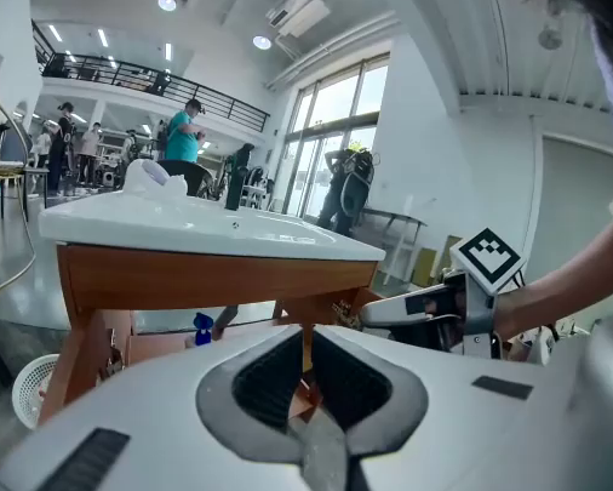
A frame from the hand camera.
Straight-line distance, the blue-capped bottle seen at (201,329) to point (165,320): 1.4 ft.
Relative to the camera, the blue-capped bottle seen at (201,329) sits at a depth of 1.0 ft.
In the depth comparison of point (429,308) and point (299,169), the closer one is point (429,308).
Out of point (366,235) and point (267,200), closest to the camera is point (366,235).
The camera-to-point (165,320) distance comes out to 1.8 ft.
